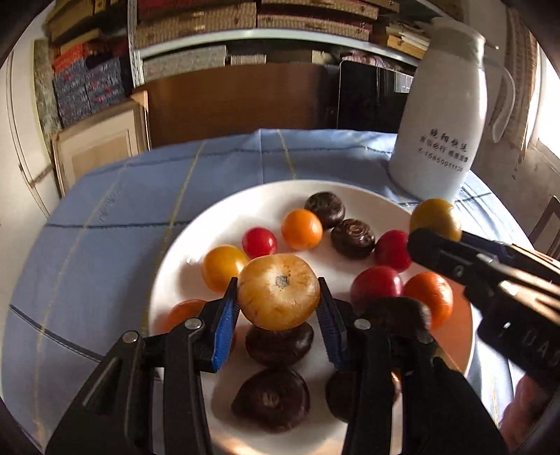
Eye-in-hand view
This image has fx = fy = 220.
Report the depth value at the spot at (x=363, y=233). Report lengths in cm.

The camera is 18.4 centimeters from the spot at (x=363, y=233).

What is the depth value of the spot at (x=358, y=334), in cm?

Roughly 7.2 centimeters from the viewpoint.

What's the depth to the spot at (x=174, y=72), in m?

About 0.696 meters from the camera.

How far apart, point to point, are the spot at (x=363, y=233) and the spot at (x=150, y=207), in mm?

approx 258 millimeters

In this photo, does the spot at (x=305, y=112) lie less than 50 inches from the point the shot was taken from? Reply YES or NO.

YES

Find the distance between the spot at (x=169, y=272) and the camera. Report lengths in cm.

It's roughly 14.5 centimeters from the lens.

